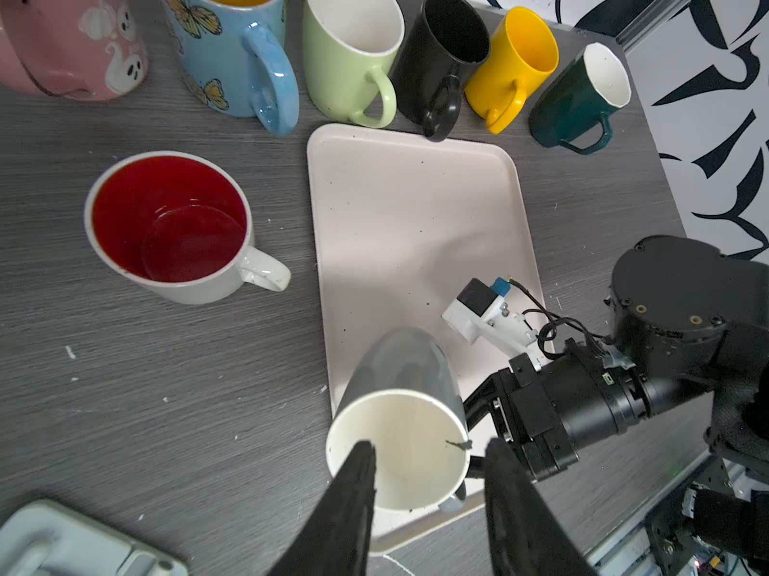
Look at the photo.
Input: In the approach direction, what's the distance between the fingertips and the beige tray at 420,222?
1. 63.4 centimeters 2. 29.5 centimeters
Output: 2
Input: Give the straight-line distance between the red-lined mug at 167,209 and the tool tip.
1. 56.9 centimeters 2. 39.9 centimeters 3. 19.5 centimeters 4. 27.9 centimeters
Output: 4
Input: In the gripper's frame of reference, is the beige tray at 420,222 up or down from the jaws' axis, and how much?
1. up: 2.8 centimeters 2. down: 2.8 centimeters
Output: 2
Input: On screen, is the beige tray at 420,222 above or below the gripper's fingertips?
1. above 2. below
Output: 1
